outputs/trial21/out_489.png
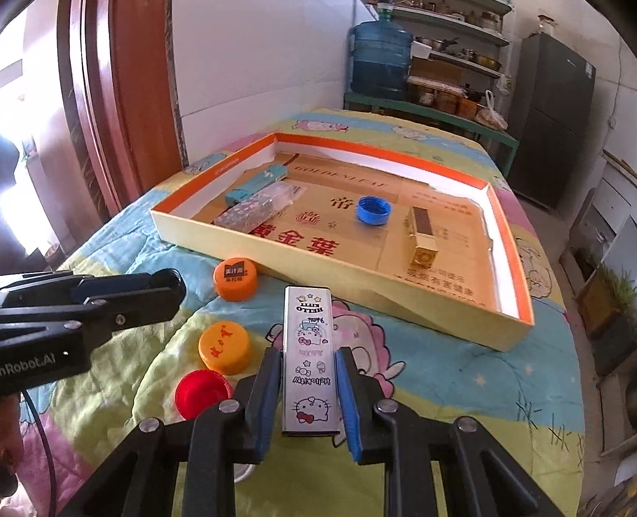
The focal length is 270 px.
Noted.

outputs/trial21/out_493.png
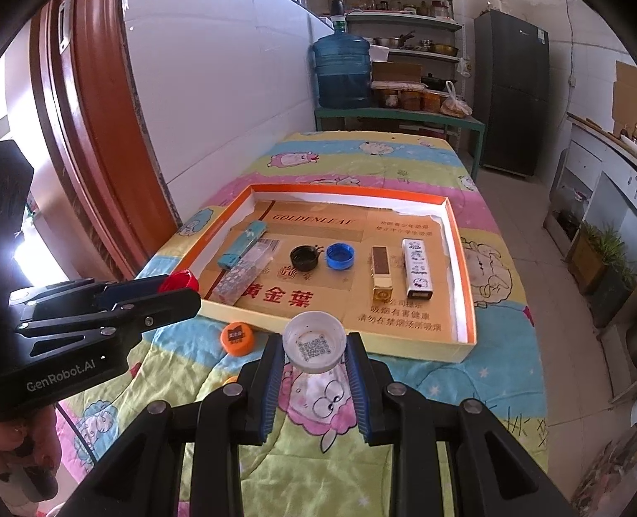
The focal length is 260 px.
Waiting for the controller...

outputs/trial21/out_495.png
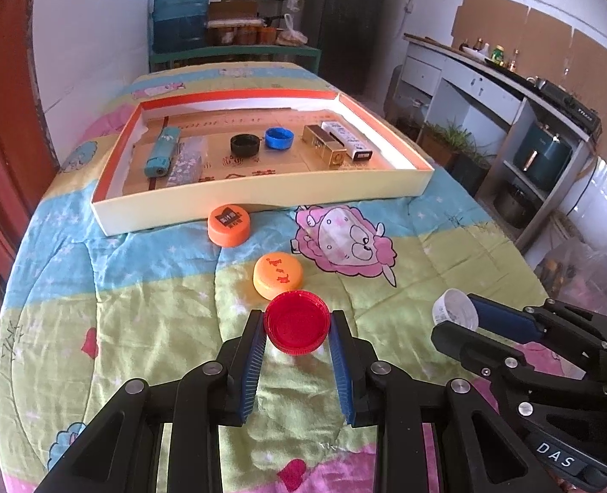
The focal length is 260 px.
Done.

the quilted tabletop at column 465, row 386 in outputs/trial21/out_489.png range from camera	13 centimetres
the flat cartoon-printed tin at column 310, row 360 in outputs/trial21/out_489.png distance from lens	11 centimetres
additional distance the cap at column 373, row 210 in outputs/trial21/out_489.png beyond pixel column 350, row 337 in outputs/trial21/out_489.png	10 centimetres
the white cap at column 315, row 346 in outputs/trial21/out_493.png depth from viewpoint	11 centimetres
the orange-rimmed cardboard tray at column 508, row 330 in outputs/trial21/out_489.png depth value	13 centimetres
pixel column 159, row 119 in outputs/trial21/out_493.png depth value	30 centimetres
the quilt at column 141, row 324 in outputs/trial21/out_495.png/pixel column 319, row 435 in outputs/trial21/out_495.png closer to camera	pixel column 319, row 435 in outputs/trial21/out_495.png
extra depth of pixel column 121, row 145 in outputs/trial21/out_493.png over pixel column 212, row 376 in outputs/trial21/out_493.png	6 centimetres
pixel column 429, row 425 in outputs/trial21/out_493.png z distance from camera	6 centimetres
